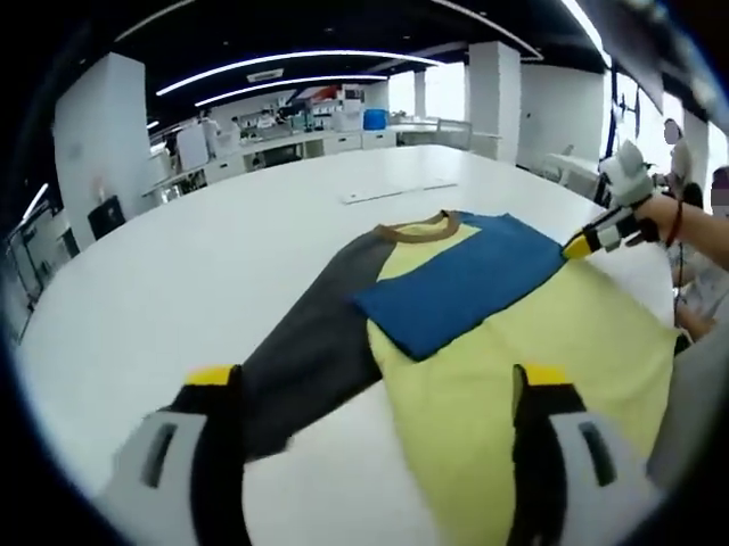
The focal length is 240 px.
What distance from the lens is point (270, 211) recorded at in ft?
1.512

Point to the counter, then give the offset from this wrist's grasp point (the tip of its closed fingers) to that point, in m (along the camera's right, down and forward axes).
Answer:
(193, 273), offset (-0.276, -0.041, 0.167)

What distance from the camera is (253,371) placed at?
0.526 ft

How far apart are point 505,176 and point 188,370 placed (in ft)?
2.856

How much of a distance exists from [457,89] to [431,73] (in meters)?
1.155

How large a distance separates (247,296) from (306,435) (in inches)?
6.92

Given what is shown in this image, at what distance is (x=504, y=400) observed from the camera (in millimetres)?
141

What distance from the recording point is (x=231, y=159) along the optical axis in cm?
175.4

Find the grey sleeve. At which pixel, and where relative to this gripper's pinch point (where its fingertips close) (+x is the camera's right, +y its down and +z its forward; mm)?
(301,360), offset (-57, 24, 53)

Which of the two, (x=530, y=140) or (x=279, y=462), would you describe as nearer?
(x=279, y=462)

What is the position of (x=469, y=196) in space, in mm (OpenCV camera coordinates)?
(210, -158, 487)

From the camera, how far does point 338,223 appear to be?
387mm

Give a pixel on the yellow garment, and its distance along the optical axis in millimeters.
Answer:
(484, 400), 144 millimeters

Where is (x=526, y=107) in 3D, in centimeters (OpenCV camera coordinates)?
(319.2, -336.4, 343.2)

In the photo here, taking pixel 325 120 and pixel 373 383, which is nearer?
pixel 373 383

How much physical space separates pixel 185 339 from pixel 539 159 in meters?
5.558

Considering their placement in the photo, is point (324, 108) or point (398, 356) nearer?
point (398, 356)

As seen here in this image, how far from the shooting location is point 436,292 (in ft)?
0.775

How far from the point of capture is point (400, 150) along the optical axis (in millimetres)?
978

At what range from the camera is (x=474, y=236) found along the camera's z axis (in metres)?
0.327
